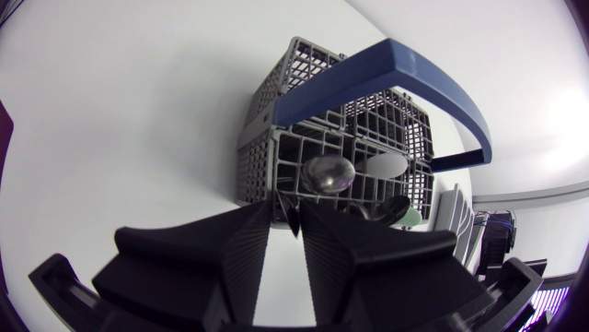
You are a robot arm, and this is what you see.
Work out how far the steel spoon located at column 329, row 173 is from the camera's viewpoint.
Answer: The steel spoon located at column 329, row 173 is at a depth of 122 millimetres.
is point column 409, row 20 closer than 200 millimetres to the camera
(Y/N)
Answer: N.
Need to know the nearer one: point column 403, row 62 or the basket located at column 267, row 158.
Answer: Looking at point column 403, row 62 and the basket located at column 267, row 158, what sits nearer the lens is point column 403, row 62.
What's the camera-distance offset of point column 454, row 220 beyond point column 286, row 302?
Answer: Point column 454, row 220 is farther from the camera than point column 286, row 302 by 192 millimetres.
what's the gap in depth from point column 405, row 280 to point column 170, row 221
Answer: Depth-wise, point column 170, row 221 exceeds point column 405, row 280 by 160 millimetres.
